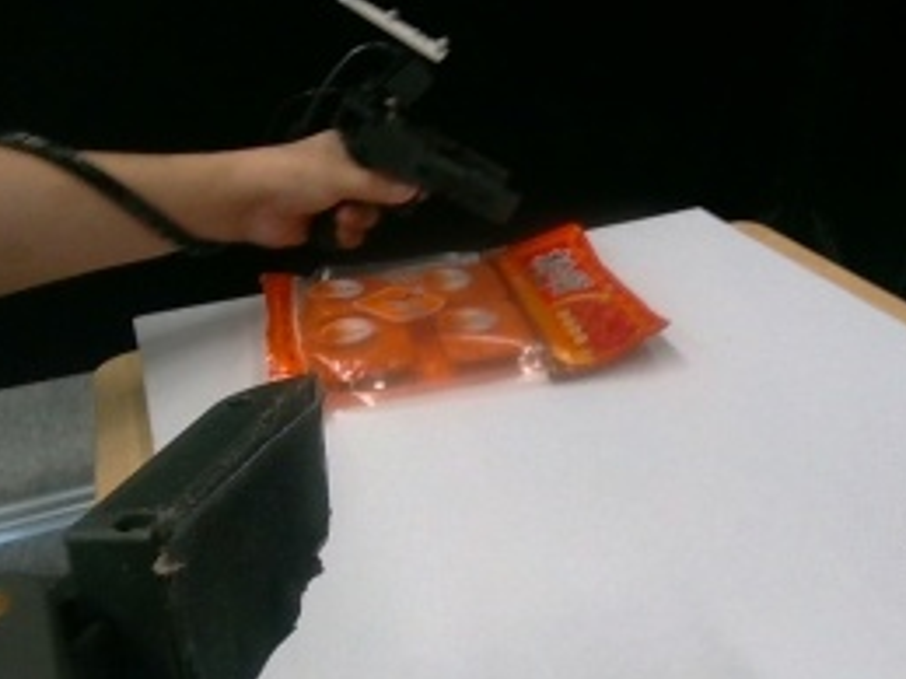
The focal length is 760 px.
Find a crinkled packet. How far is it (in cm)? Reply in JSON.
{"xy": [505, 313], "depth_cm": 52.5}
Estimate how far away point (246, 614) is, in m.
0.08
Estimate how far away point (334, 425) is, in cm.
45.0
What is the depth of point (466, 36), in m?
1.21
